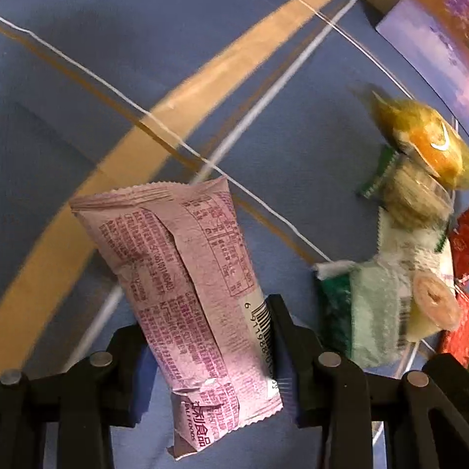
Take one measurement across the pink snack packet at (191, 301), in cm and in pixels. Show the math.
Physical span ≈ 4.1 cm
Endpoints: (139, 324), (255, 275)
Span in the image = sqrt((255 - 139)^2 + (324 - 275)^2) = 126 px
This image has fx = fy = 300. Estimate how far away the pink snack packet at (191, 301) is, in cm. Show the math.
Depth = focal length * physical span / span in the image = 300 * 4.1 / 126 = 9.8 cm
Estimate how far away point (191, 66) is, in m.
0.176
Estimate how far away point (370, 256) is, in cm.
18.1
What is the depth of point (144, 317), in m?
0.091
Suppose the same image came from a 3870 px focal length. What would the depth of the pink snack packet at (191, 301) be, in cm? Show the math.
Depth = focal length * physical span / span in the image = 3870 * 4.1 / 126 = 125.9 cm
